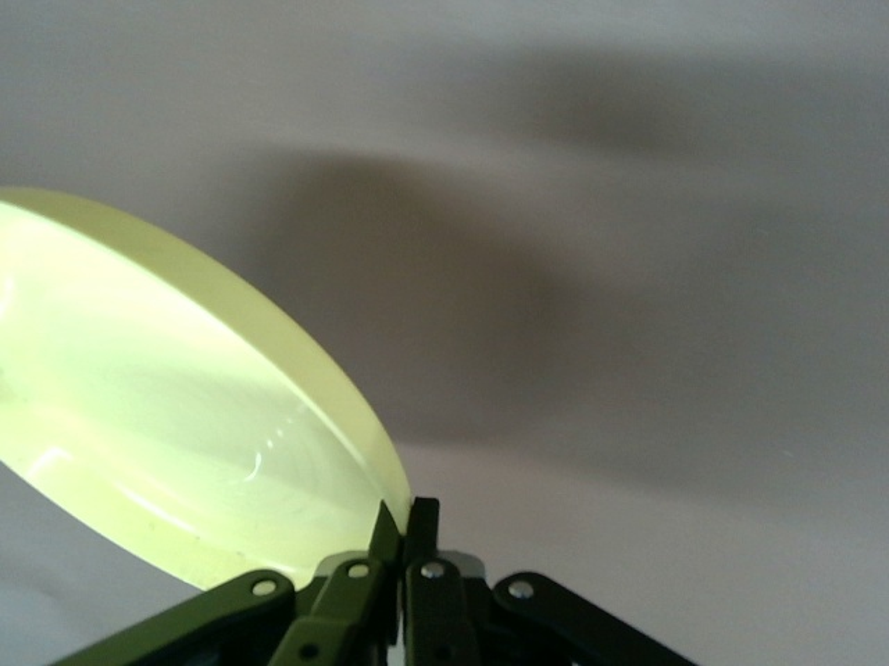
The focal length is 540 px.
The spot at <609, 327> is 0.000 metres above the work surface.
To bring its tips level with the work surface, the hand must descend 0.153 metres.
